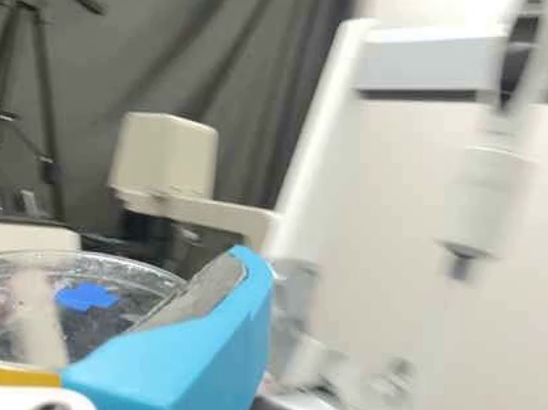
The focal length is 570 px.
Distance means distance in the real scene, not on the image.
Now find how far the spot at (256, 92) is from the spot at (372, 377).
93.9 cm
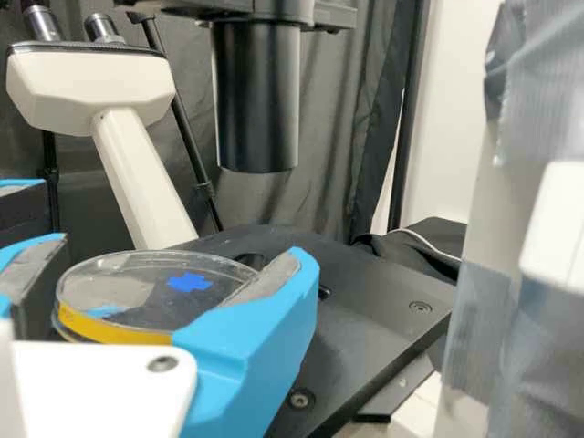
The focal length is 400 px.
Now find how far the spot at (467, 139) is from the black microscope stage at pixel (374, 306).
76.2 cm
